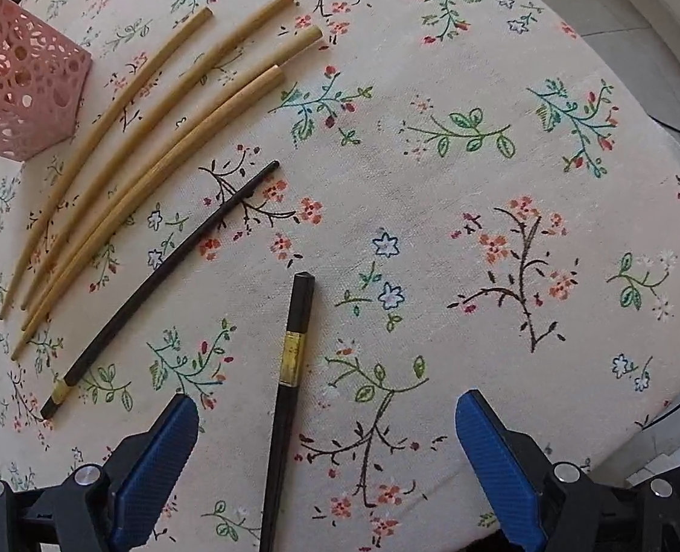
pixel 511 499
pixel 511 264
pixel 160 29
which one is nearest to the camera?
pixel 511 499

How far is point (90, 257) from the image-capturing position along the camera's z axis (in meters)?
0.162

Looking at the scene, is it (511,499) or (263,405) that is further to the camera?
(263,405)

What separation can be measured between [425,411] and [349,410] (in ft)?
0.093

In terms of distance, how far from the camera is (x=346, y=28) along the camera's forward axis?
148 millimetres

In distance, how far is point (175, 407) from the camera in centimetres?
9.7

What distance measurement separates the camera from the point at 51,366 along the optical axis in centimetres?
16.4

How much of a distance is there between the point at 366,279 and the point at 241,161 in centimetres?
7.4

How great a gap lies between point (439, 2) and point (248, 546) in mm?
274

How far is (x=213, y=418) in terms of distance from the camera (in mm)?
142

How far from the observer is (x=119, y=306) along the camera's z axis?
0.512ft

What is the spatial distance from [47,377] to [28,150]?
153 millimetres

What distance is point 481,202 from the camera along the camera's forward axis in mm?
131

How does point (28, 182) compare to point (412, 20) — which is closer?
point (412, 20)

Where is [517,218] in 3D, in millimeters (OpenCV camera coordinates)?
(67, -22, 128)

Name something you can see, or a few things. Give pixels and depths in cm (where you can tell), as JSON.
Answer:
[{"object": "table", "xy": [546, 155], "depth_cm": 12.7}, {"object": "pink holder", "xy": [15, 94]}]

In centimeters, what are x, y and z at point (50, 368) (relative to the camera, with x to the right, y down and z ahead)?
(-17.0, 5.1, 16.4)

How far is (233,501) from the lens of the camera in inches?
5.39
